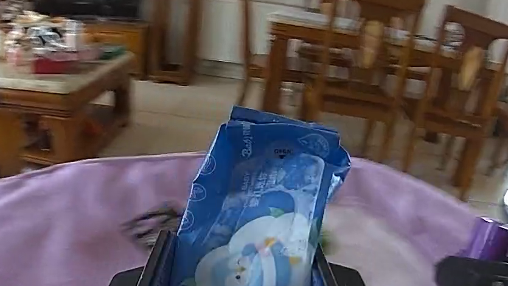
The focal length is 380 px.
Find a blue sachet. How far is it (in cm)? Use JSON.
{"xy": [267, 178], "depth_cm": 11.8}
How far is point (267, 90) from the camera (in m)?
2.08
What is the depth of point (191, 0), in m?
3.10
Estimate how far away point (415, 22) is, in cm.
148.9
